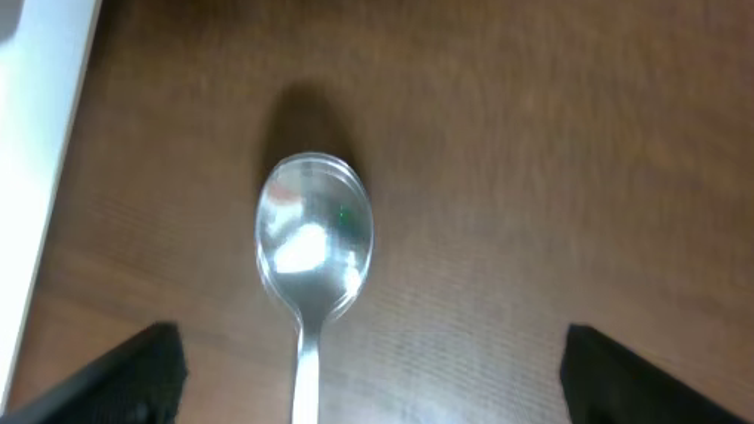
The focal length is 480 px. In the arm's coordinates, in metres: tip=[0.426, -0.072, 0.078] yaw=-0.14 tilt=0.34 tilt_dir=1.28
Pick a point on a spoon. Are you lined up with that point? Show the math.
Spoon: at (314, 209)
Going straight down, the gripper lands at: (357, 248)
Offset right in the picture ≈ -0.015 m
Offset up in the picture ≈ 0.014 m
Picture right, in the arm's axes = (cos(yaw), sin(yaw)) = (cos(-0.14), sin(-0.14)) = (0.990, -0.140)
Picture up, in the arm's axes = (-sin(yaw), cos(yaw)) = (0.140, 0.990)
Move = offset right × picture right + offset up × picture up = -0.015 × (0.990, -0.140) + 0.014 × (0.140, 0.990) = (-0.013, 0.016) m
Goal = tip + move = (0.426, -0.072) + (-0.013, 0.016) = (0.413, -0.056) m
Length of the move = √((-0.013)² + 0.016²) = 0.021 m
Lined up (within 0.02 m)? 0.021 ≥ 0.02, so no
